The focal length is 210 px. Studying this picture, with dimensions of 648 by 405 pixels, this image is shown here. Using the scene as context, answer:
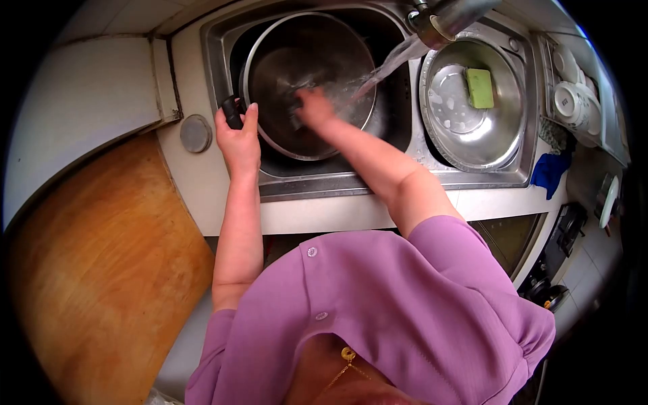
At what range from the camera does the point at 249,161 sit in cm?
29.1

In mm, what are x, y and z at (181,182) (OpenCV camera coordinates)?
(-342, -79, 423)

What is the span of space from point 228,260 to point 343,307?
0.680 feet

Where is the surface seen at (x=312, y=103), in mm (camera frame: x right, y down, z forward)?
(-16, -233, 392)

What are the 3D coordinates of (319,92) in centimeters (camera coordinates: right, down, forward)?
(-0.3, -27.2, 40.3)

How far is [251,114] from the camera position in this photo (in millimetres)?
280

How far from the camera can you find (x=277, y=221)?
1.518ft

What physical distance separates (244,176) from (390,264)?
0.781ft

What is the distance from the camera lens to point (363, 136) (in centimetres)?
33.8

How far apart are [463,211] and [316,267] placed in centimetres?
38.4

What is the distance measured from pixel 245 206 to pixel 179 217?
27.1 centimetres

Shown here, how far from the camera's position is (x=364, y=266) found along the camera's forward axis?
20.7cm

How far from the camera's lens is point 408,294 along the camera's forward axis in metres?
0.16

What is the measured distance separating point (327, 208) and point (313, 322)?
26.3 centimetres

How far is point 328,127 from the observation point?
1.241 feet

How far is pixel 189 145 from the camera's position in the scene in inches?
14.02

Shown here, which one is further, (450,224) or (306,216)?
(306,216)

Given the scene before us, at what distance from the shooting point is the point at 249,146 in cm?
28.2

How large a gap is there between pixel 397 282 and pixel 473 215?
0.41m
